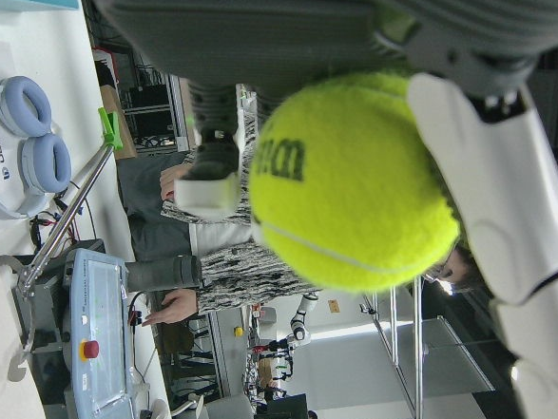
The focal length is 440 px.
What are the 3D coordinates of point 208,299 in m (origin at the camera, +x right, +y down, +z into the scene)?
(-0.198, 0.254, 1.242)

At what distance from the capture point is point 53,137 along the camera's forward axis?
2.263 ft

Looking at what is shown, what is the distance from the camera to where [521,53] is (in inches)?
2.81

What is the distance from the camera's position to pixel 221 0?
81 mm

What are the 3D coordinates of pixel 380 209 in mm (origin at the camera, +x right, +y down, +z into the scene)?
(28, 0, 121)

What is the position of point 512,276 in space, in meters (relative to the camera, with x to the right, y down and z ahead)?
(0.052, 0.015, 0.097)

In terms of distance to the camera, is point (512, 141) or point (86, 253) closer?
point (512, 141)

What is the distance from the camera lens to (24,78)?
628 mm

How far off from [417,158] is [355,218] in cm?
2.4

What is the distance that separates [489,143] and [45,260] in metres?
0.71

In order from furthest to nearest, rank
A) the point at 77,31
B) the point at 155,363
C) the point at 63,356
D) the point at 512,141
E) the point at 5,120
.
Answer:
the point at 155,363 → the point at 77,31 → the point at 63,356 → the point at 5,120 → the point at 512,141

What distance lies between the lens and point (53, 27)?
903mm

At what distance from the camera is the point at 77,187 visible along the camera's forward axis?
95.9 centimetres

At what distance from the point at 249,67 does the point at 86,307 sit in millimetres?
761

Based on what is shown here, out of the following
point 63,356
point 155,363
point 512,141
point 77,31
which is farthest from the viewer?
point 155,363

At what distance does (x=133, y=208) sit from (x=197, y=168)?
1169mm

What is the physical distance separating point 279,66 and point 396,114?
0.03m

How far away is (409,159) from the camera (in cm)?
11.3

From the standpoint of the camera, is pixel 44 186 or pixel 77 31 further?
pixel 77 31

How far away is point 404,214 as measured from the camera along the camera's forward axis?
122 millimetres

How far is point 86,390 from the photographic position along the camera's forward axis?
726mm

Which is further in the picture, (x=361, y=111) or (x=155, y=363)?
(x=155, y=363)

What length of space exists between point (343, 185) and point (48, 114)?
70.0cm
